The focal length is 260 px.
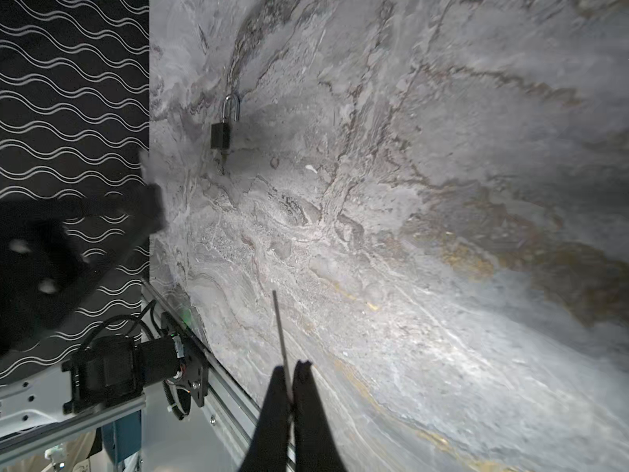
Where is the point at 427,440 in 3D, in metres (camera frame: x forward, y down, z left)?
(0.165, 0.113, -0.066)

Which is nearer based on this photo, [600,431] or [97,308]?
[600,431]

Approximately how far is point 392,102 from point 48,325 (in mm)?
217

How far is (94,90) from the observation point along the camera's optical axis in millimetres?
523

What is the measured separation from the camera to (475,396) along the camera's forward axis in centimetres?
14.7

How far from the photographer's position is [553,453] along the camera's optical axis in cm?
12.8

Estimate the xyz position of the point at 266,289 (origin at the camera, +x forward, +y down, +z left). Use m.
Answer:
(0.271, 0.052, 0.051)

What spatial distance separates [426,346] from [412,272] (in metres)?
0.04

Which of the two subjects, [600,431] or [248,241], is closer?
[600,431]

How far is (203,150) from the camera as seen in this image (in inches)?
14.31

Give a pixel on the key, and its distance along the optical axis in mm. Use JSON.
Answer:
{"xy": [281, 326], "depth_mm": 257}

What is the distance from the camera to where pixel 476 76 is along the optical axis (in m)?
0.14

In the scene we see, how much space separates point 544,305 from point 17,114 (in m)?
0.78

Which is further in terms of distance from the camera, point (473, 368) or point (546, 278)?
point (473, 368)

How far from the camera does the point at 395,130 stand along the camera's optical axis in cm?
16.8

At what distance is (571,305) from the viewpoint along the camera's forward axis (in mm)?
121

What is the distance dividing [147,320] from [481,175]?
69.0cm

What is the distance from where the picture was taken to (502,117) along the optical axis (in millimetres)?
133
